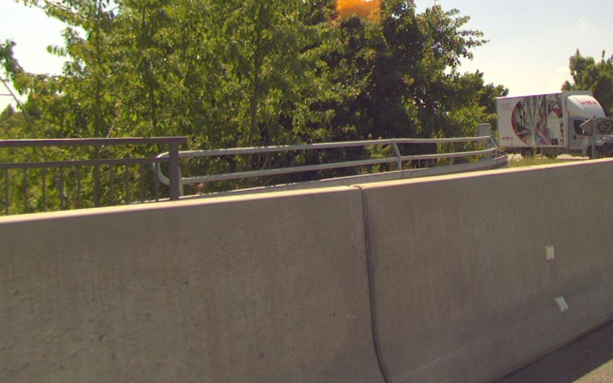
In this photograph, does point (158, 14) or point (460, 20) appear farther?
point (460, 20)

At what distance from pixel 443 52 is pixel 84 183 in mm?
8964

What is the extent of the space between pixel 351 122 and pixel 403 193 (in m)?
5.17

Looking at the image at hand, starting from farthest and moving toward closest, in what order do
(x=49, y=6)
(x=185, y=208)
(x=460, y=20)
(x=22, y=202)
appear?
(x=460, y=20)
(x=22, y=202)
(x=49, y=6)
(x=185, y=208)

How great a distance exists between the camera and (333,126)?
11.7 metres

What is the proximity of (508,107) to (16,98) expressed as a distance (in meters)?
28.2

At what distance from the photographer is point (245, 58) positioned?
8022 millimetres

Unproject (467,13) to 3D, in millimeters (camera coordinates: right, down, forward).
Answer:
(3919, -4136, 13943)

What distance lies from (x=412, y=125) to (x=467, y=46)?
3.29 meters

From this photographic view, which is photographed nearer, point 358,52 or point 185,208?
point 185,208

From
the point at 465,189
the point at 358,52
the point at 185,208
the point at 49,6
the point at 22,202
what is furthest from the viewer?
the point at 358,52

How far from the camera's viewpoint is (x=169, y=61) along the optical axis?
9.22m

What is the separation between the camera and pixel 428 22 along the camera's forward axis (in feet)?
45.8

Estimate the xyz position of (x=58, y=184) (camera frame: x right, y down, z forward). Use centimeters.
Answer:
(-278, -10, 709)

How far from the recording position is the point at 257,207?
6.50 metres

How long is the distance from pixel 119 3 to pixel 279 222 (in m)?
6.87

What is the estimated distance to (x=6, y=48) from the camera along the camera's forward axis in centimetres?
748

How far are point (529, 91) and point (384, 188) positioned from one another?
24.3 metres

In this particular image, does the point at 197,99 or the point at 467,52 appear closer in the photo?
the point at 197,99

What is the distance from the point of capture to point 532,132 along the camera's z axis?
97.4 ft

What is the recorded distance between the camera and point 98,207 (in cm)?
673

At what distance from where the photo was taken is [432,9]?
13.9m

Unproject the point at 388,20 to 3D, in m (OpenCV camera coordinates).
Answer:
(2.04, -4.07, 14.46)
